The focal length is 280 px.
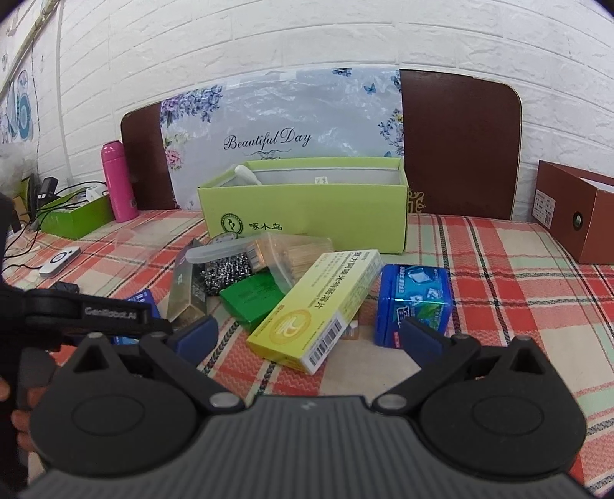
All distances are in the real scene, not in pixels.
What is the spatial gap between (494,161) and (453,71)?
0.544 ft

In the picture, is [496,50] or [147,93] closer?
[496,50]

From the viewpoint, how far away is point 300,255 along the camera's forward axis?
303mm

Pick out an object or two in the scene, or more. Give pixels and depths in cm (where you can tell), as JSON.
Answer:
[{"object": "open light-green box", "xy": [307, 214], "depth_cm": 34.7}, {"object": "brown box", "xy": [576, 218]}, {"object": "yellow medicine box", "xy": [314, 311], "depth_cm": 21.0}, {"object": "blue tin", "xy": [415, 303], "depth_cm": 19.4}]

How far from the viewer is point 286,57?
42.5 cm

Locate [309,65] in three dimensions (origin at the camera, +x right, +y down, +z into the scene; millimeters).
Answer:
(3, -317, 424)

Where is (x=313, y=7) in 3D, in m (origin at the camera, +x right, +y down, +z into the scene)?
(0.010, -0.421, 0.367)

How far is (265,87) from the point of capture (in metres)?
0.438

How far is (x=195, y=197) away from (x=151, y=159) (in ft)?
0.497

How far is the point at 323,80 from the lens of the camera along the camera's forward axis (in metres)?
0.410

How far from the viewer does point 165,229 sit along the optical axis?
1.584ft

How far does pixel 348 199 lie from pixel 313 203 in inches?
1.65

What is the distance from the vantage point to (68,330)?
106 mm

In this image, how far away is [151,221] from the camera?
1.753 ft

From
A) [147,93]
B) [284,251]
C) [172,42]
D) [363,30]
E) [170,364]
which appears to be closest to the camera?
[170,364]

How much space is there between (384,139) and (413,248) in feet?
0.635

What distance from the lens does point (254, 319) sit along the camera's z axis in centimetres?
23.6

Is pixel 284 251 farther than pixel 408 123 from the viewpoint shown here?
No
